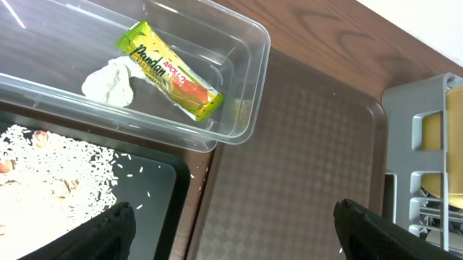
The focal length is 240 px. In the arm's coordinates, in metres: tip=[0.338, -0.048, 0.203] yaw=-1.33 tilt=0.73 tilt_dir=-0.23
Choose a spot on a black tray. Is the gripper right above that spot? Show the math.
Black tray: at (156, 195)
Where the gripper would land: (167, 186)
Gap right in the picture ≈ -0.012 m
Gap up in the picture ≈ -0.011 m
Picture right, in the arm's axes = (cos(yaw), sin(yaw)) = (cos(-1.33), sin(-1.33)) = (0.238, -0.971)
Picture up, in the arm's axes = (-sin(yaw), cos(yaw)) = (0.971, 0.238)
Move = gap right * picture right + gap up * picture up = -0.012 * (0.238, -0.971) + (-0.011) * (0.971, 0.238) = (-0.014, 0.009) m
New position = tip + move = (0.338, -0.048) + (-0.014, 0.009) = (0.324, -0.039) m
Length of the move = sqrt((-0.014)^2 + 0.009^2) = 0.017 m
Lined up (within 0.02 m)? 0.017 < 0.02, so yes
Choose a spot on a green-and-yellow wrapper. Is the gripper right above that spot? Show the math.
Green-and-yellow wrapper: at (170, 71)
Where the gripper would land: (167, 186)
Gap right in the picture ≈ -0.008 m
Gap up in the picture ≈ 0.139 m
Picture right, in the arm's axes = (cos(yaw), sin(yaw)) = (cos(-1.33), sin(-1.33)) = (0.238, -0.971)
Picture up, in the arm's axes = (-sin(yaw), cos(yaw)) = (0.971, 0.238)
Move = gap right * picture right + gap up * picture up = -0.008 * (0.238, -0.971) + 0.139 * (0.971, 0.238) = (0.133, 0.041) m
New position = tip + move = (0.338, -0.048) + (0.133, 0.041) = (0.471, -0.007) m
Length of the move = sqrt(0.133^2 + 0.041^2) = 0.139 m
Lined up (within 0.02 m)? 0.139 >= 0.02, so no
